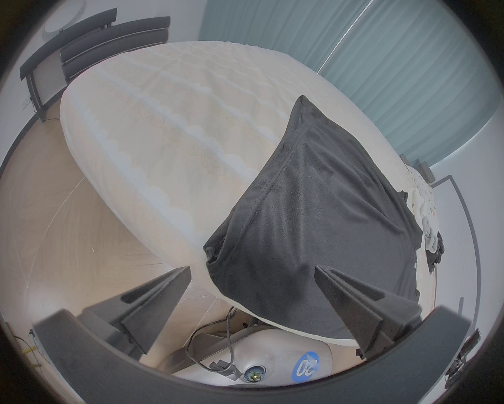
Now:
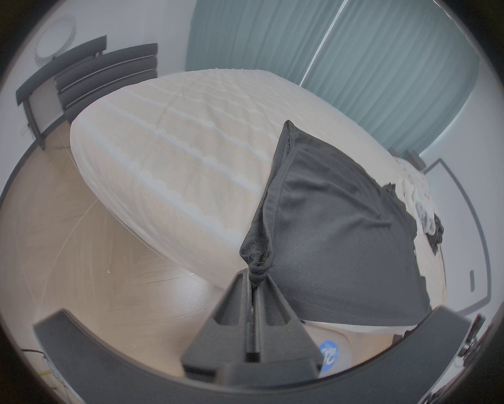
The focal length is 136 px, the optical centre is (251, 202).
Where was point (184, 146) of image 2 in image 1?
[165, 111]
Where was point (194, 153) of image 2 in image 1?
[175, 121]
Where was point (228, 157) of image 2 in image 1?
[220, 129]
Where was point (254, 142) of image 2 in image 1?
[259, 116]
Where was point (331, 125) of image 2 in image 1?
[348, 117]
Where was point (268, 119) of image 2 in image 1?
[279, 95]
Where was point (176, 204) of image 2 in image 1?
[138, 186]
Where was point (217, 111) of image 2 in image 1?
[218, 78]
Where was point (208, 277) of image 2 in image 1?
hidden
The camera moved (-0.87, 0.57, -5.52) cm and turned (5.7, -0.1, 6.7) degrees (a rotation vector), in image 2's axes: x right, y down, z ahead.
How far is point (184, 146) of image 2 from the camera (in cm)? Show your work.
Match in image 1: (165, 111)
Lens distortion: too large to triangulate
Estimated depth ~ 19.6 cm
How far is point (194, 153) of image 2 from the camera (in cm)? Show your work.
Match in image 1: (175, 121)
Lens distortion: too large to triangulate
Estimated depth ~ 19.4 cm
